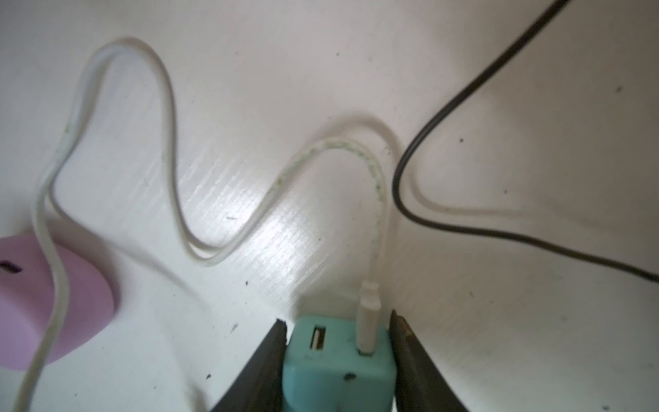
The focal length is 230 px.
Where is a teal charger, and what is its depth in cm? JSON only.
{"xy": [333, 379], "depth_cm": 7.4}
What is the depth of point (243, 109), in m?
0.087
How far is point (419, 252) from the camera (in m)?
0.095
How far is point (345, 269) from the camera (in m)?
0.099
